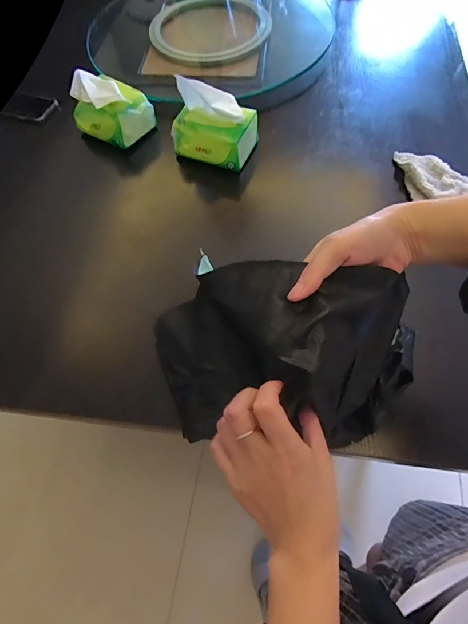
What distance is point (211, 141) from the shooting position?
663 millimetres

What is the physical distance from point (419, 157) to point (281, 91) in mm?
353

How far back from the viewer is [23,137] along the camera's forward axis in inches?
33.14

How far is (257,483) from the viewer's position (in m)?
0.276

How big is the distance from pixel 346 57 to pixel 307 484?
0.973m

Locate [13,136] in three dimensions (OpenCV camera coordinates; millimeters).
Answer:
(-487, -387, 828)

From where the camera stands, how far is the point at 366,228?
292mm

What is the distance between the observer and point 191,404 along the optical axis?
433 millimetres

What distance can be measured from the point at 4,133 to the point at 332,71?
0.749 meters

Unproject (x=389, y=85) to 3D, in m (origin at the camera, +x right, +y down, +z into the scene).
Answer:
(0.347, -0.505, 0.834)

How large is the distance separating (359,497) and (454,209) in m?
1.087

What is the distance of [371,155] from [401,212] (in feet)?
1.744

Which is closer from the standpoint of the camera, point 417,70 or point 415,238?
point 415,238

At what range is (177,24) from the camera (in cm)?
103.0

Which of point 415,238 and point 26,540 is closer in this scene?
point 415,238

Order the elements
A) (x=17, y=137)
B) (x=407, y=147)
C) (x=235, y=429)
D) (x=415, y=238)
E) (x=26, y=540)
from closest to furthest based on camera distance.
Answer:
(x=235, y=429) → (x=415, y=238) → (x=407, y=147) → (x=17, y=137) → (x=26, y=540)

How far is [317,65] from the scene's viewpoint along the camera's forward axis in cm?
90.8

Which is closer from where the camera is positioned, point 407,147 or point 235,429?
point 235,429

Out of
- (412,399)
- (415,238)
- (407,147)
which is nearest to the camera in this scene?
(415,238)

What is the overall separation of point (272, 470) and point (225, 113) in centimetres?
59.4

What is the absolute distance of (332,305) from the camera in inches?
11.71

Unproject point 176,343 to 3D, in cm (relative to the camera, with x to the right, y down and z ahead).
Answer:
(-7.1, 3.8, 46.1)

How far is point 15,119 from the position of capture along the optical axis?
2.729 ft
